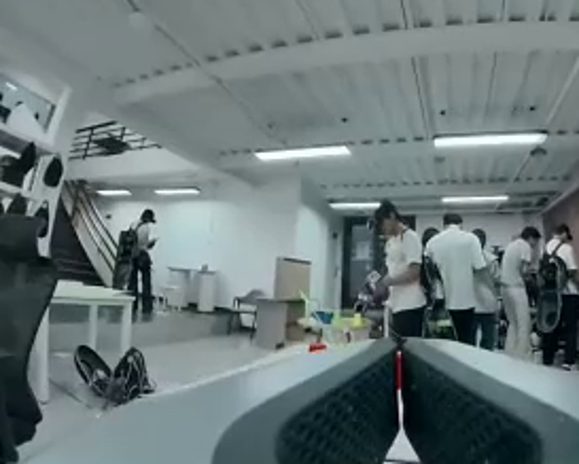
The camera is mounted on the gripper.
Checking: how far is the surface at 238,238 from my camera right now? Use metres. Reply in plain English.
Somewhere near 5.48 m.
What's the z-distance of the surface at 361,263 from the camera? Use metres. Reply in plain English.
Estimated at 5.56 m.
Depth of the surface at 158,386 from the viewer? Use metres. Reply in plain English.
About 2.88 m.
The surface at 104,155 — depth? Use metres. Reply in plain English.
I'd say 5.87 m.
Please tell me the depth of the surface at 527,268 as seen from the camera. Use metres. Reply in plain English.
It's roughly 3.03 m from the lens.
